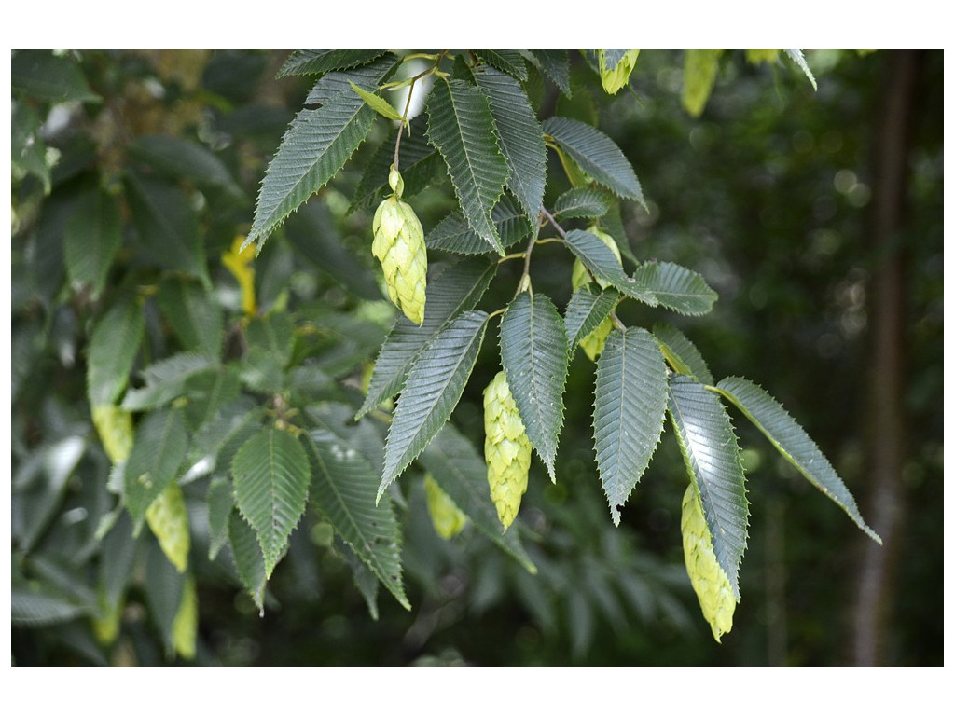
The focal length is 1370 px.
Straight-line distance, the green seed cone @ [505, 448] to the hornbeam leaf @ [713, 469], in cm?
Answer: 7.2 cm
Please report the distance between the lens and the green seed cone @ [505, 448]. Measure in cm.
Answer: 48.1 cm
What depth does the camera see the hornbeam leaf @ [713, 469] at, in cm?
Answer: 47.2 cm
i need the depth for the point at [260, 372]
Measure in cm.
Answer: 68.7 cm
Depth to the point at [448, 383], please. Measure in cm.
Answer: 47.5 cm
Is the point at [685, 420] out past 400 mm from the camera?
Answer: yes
